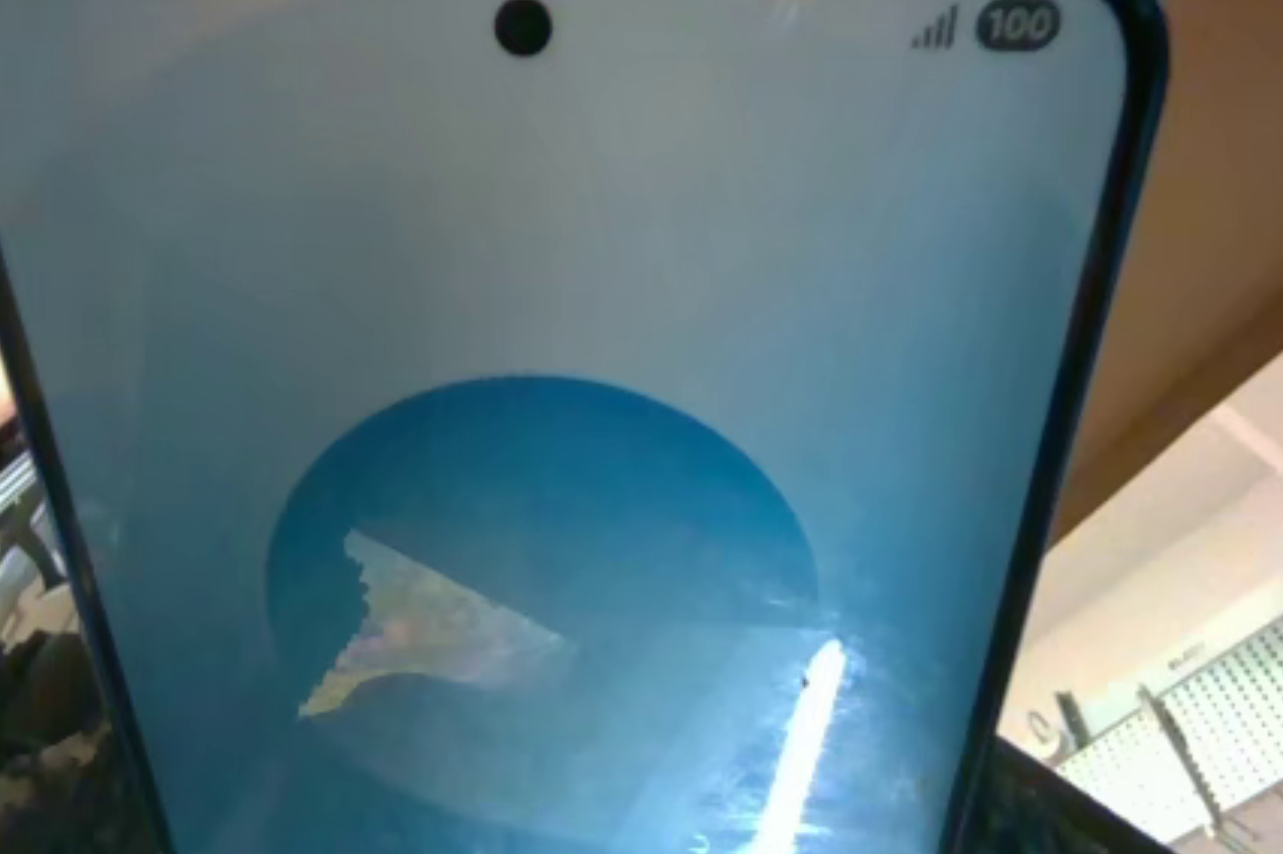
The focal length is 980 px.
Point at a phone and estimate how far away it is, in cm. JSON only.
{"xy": [547, 251], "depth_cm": 6.7}
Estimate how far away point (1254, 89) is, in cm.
74.4
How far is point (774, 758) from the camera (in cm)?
8.6
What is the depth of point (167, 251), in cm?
6.8
